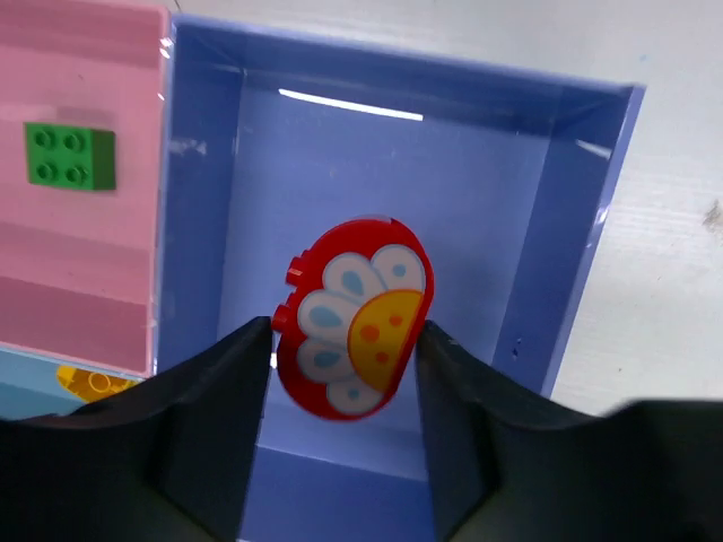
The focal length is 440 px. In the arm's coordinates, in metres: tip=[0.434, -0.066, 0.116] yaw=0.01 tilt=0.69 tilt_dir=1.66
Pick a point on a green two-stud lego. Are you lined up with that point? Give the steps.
Green two-stud lego: pixel (69, 157)
Spot straight below the gripper: (340, 328)
Offset right in the image ≈ -0.147 m
Offset up in the image ≈ 0.063 m
Image right, in the arm's axes = (cos(yaw), sin(yaw)) = (cos(0.01), sin(0.01)) = (1.000, 0.010)
Image up, in the arm's axes = (-sin(yaw), cos(yaw)) = (-0.010, 1.000)
Move = offset right × image right + offset up × image up = -0.147 × (1.000, 0.010) + 0.063 × (-0.010, 1.000) = (-0.148, 0.062) m
Target = tip + move = (0.434, -0.066) + (-0.148, 0.062) = (0.286, -0.004) m
Distance to move = √((-0.148)² + 0.062²) = 0.160 m
Lined up (within 0.02 m)? 0.160 ≥ 0.02, so no
